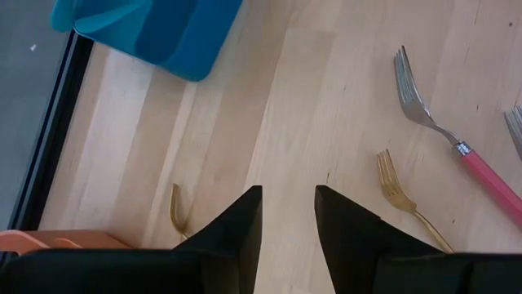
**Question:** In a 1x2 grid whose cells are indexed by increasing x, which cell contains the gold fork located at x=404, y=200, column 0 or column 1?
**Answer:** column 1

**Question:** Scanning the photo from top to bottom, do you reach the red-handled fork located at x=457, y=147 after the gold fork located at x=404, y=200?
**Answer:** no

